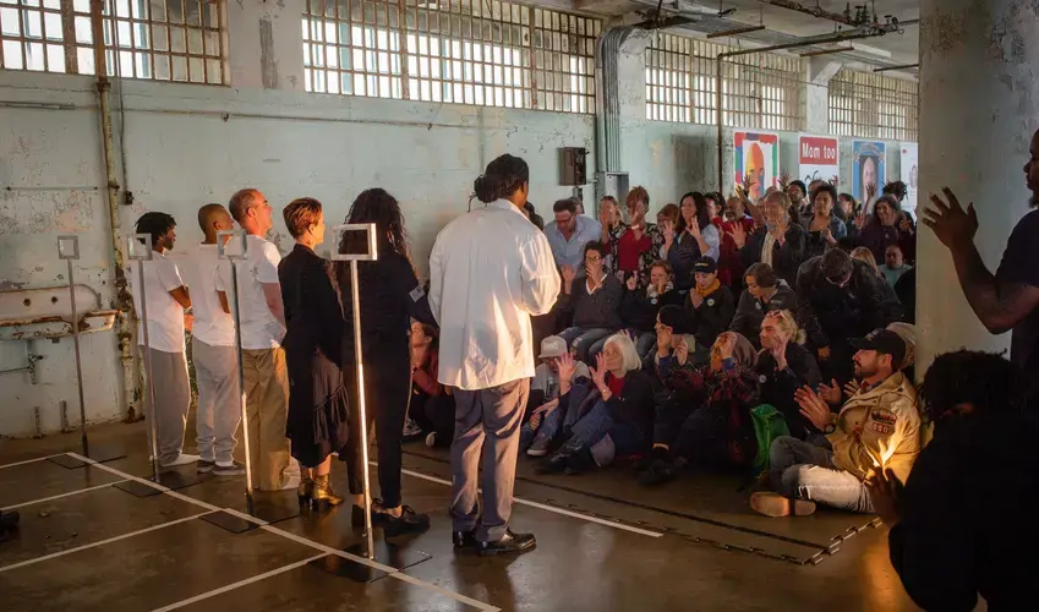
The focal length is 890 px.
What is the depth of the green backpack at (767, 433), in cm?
495.7
